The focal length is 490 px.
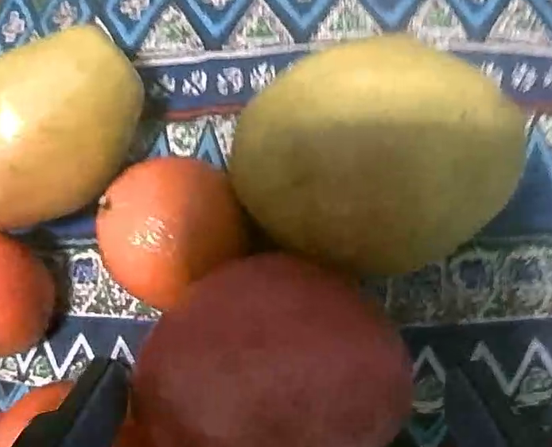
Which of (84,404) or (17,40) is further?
(17,40)

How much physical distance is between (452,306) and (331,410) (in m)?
0.08

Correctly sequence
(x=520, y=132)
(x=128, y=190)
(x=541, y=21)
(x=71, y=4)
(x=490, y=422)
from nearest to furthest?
(x=490, y=422)
(x=520, y=132)
(x=128, y=190)
(x=541, y=21)
(x=71, y=4)

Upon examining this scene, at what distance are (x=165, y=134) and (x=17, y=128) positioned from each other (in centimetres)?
6.2

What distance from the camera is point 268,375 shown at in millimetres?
97

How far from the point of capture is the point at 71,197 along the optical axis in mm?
155

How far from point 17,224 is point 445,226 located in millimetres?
137

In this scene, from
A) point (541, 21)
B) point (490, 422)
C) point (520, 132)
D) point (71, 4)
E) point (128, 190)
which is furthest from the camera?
point (71, 4)

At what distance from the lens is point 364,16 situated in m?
0.18

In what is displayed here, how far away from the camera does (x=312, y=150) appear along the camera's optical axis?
12.0 cm

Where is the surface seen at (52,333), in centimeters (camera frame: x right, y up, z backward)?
(-8.7, -4.2, -17.4)

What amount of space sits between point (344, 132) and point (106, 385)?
8.1cm

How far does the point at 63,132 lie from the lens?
0.14m

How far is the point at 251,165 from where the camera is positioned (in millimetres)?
133

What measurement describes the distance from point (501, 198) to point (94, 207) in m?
0.15

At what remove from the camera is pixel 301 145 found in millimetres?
122

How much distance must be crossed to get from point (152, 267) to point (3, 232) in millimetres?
66

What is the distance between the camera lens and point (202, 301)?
0.365ft

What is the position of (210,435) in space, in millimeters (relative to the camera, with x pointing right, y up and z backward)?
(-14, -45, -97)

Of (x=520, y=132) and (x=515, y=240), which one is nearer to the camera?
(x=520, y=132)

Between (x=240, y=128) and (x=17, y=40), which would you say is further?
(x=17, y=40)

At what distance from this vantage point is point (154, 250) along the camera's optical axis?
0.14 m

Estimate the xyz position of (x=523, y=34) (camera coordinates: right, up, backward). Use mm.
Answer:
(99, 77, -169)
